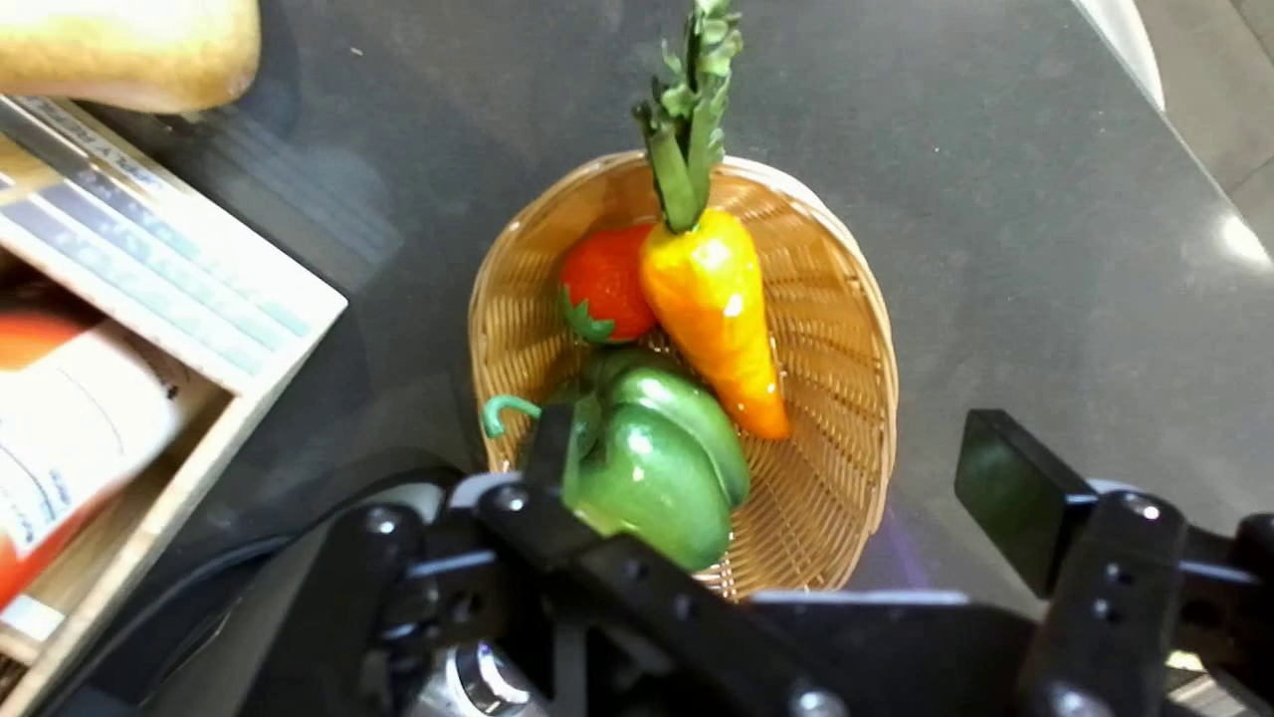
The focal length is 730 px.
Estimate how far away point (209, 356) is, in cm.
24.3
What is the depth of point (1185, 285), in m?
0.318
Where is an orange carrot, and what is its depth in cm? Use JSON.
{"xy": [719, 313], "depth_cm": 24.7}
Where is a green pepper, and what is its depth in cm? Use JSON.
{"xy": [657, 458], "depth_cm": 26.4}
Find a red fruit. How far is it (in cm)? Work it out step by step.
Pixel: (607, 285)
Edge pixels: (605, 230), (609, 342)
Apparent size = √((609 - 605)² + (342 - 230)²) = 112 px
True size ≈ 4.2 cm
Distance = focal length · true size / apparent size = 730 · 4.2 / 112 = 27.4 cm
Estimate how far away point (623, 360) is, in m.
0.281
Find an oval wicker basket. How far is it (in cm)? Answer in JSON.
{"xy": [868, 300], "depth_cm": 26.2}
